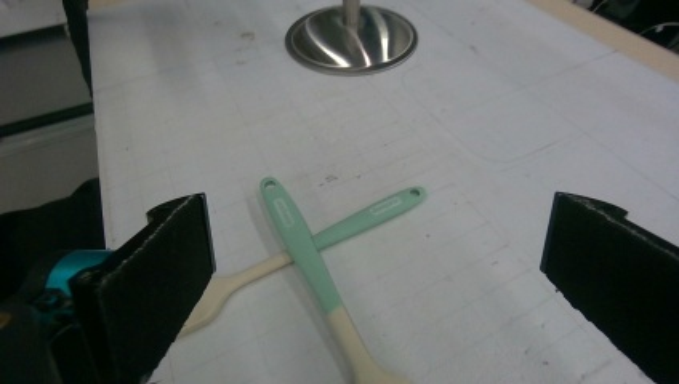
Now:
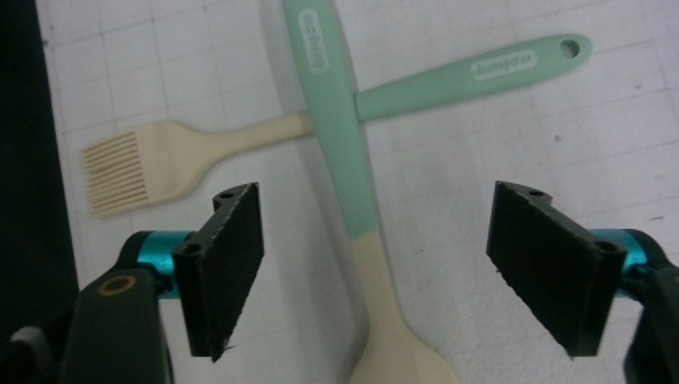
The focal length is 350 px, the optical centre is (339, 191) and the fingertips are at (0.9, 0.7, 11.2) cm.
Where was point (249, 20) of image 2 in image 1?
[242, 212]
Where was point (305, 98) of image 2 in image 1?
[283, 243]
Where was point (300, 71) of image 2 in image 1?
[278, 229]
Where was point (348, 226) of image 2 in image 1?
[323, 307]
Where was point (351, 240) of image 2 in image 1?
[327, 314]
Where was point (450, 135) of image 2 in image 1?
[370, 247]
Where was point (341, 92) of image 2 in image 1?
[304, 235]
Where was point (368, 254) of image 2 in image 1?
[340, 322]
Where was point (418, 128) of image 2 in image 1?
[352, 247]
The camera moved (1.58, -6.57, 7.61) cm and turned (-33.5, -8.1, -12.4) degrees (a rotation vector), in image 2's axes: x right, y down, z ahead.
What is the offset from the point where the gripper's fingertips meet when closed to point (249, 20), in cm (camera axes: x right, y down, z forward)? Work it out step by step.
In image 1: (242, 212)
Lens distortion: small
With the camera's turn undone = (242, 212) rotated by (33.5, 8.1, 12.4) degrees = (305, -28)
Disparity in x = 305 - 249 = 56 px
Pixels from centre = 305 - 339 = -34 px
Depth = (focal length * move right - pixels from centre * move ahead) / disparity = (350 * 1.58 - (-34) * 7.61) / 56 = (553 - (-258.74)) / 56 = 811.74 / 56 = 14.5 cm
Right of the camera = (x - centre x) * depth / focal length = (249 - 339) * 14.5 / 350 = -3.7 cm
Down from the camera = (y - centre y) * depth / focal length = (20 - 191) * 14.5 / 350 = -7.1 cm
Offset = (right, down, depth) - fingertips = (-3.7, -7.1, 14.5) - (0.9, 0.7, 11.2) = (-4.6, -7.8, 3.3) cm
Between the fingers? no
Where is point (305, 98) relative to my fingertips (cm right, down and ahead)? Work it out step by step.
In image 1: (283, 243)
Lens distortion: small
With the camera's turn undone = (283, 243) rotated by (33.5, 8.1, 12.4) degrees = (344, 20)
Disparity in y = 20 - 98 = -78 px
Pixels from centre = 20 - 191 = -171 px
Depth = (focal length * move down - pixels from centre * move ahead) / disparity = (350 * (-6.57) - (-171) * 7.61) / (-78) = (-2299.5 - (-1301.31)) / (-78) = -998.19 / (-78) = 12.8 cm
Right of the camera = (x - centre x) * depth / focal length = (305 - 339) * 12.8 / 350 = -1.2 cm
Down from the camera = (y - centre y) * depth / focal length = (98 - 191) * 12.8 / 350 = -3.4 cm
Offset = (right, down, depth) - fingertips = (-1.2, -3.4, 12.8) - (0.9, 0.7, 11.2) = (-2.1, -4.1, 1.6) cm
Between the fingers? no
